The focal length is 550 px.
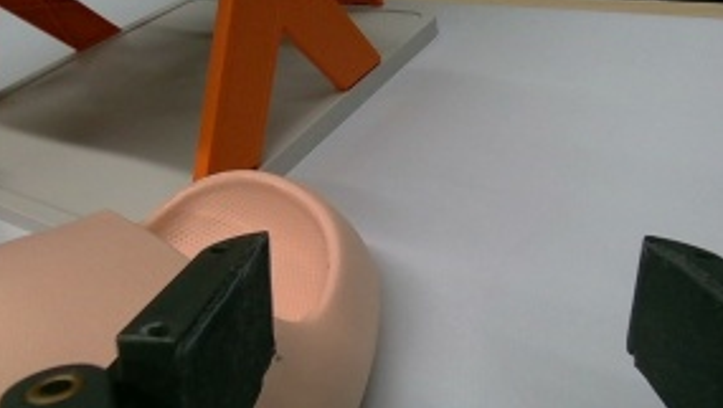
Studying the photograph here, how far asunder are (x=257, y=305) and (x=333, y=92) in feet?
0.742

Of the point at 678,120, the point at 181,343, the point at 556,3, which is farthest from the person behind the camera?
the point at 556,3

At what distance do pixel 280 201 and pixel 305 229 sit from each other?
15 millimetres

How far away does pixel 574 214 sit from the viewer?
21.3cm

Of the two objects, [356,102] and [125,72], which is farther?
[125,72]

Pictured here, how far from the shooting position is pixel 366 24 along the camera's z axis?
37.4 centimetres

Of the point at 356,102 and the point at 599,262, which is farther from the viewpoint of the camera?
the point at 356,102

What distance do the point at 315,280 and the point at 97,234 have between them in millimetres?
63

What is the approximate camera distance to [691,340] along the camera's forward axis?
79 mm

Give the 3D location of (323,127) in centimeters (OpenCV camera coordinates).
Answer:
(-1.9, -3.9, 28.7)

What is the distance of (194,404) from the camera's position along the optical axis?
0.068 metres

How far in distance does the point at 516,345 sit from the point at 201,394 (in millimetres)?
124

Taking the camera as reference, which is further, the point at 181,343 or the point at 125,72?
the point at 125,72

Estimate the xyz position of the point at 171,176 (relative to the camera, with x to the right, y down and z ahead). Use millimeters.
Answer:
(-89, -13, 266)

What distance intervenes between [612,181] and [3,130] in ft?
1.106

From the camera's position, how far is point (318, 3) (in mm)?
262

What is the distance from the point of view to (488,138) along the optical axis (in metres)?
0.265

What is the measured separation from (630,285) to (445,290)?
0.063 metres

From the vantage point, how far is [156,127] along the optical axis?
31.0 centimetres

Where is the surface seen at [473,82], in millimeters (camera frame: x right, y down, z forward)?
(63, -68, 310)

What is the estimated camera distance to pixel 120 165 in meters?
0.283

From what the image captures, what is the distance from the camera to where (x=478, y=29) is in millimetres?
367

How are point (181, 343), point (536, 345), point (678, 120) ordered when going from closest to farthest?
point (181, 343)
point (536, 345)
point (678, 120)
